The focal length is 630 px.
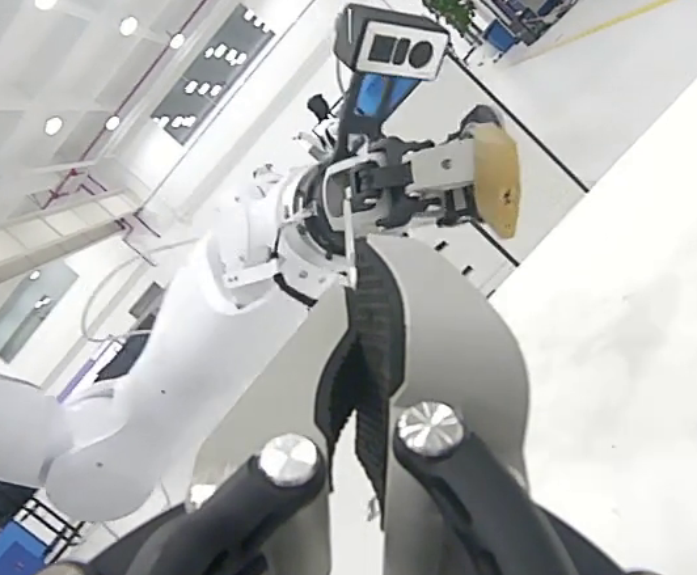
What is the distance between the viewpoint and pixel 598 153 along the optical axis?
2827mm

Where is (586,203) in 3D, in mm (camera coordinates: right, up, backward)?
(255, 88, -657)

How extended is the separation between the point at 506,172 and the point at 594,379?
0.625 ft

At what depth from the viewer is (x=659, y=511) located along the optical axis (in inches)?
11.71

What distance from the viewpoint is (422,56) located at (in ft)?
1.297

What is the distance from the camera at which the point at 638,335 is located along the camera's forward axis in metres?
0.416

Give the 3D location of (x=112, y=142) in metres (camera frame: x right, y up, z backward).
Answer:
(-2.202, 1.394, -5.872)

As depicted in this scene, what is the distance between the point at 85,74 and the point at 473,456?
20.537 feet

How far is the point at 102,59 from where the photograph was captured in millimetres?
5575

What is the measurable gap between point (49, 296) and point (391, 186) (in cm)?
599.9

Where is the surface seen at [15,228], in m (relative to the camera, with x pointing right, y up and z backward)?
(-3.097, 0.558, -5.743)

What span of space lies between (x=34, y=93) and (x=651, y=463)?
591.5cm

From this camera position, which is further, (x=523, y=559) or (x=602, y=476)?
(x=602, y=476)

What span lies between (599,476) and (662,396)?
2.27 inches

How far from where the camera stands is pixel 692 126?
0.569m

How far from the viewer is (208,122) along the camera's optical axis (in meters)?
5.501

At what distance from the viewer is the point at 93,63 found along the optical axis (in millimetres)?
5519

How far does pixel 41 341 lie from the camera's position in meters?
5.644

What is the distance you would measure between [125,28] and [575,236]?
231.11 inches
